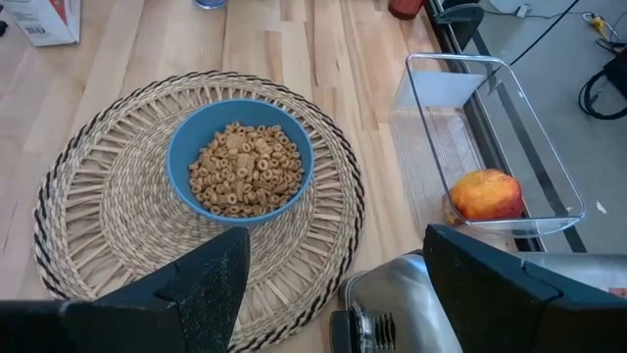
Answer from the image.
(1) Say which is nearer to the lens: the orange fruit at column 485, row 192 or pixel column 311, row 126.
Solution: The orange fruit at column 485, row 192.
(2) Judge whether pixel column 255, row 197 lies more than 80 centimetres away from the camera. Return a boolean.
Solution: False
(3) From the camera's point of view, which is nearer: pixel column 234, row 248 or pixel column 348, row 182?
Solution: Pixel column 234, row 248.
